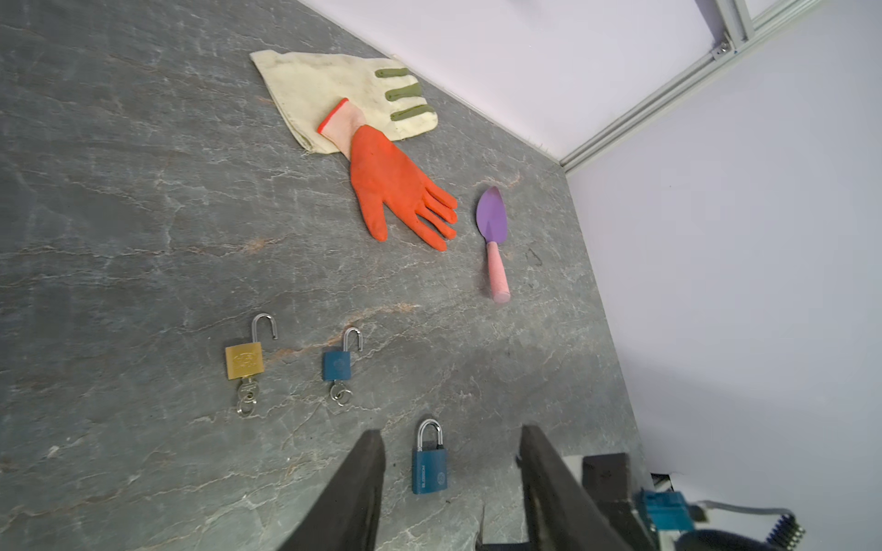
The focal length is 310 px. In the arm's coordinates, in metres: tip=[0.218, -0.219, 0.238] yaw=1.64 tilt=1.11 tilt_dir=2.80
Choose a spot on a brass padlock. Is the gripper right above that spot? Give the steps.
Brass padlock: at (244, 363)
Spot straight below the gripper: (267, 451)
Gap right in the picture ≈ -0.034 m
Gap up in the picture ≈ 0.058 m
Picture right, in the arm's axes = (cos(yaw), sin(yaw)) = (cos(1.64), sin(1.64)) = (-0.069, 0.998)
Picture up, in the arm's axes = (-sin(yaw), cos(yaw)) = (-0.998, -0.069)
Move = gap right × picture right + gap up × picture up = -0.034 × (-0.069, 0.998) + 0.058 × (-0.998, -0.069) = (-0.056, -0.038) m
Target = tip + move = (0.218, -0.219) + (-0.056, -0.038) = (0.162, -0.257) m
Distance to move = √((-0.056)² + (-0.038)²) = 0.068 m
Lined up (within 0.02 m)? 0.068 ≥ 0.02, so no
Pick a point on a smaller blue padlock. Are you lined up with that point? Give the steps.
Smaller blue padlock: at (336, 365)
Spot straight below the gripper: (267, 451)
Gap right in the picture ≈ 0.041 m
Gap up in the picture ≈ 0.066 m
Picture right, in the arm's axes = (cos(yaw), sin(yaw)) = (cos(1.64), sin(1.64)) = (-0.069, 0.998)
Picture up, in the arm's axes = (-sin(yaw), cos(yaw)) = (-0.998, -0.069)
Move = gap right × picture right + gap up × picture up = 0.041 × (-0.069, 0.998) + 0.066 × (-0.998, -0.069) = (-0.069, 0.036) m
Target = tip + move = (0.218, -0.219) + (-0.069, 0.036) = (0.149, -0.183) m
Distance to move = √((-0.069)² + 0.036²) = 0.078 m
Lined up (within 0.02 m)? 0.078 ≥ 0.02, so no
